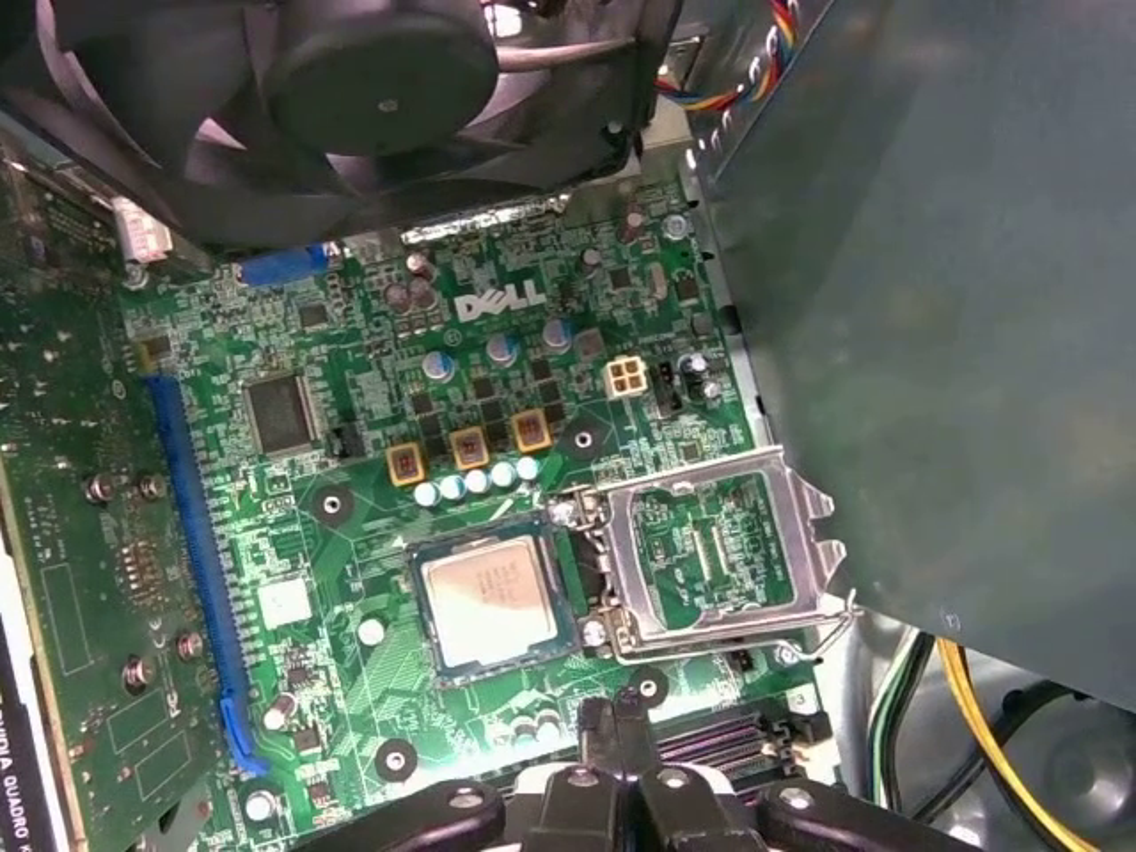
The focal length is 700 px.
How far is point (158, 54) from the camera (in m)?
0.10
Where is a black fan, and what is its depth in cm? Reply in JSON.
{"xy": [290, 123], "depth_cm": 11.1}
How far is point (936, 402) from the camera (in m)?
0.13
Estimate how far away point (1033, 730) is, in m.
0.22
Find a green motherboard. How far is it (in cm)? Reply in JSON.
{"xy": [387, 409], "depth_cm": 20.5}
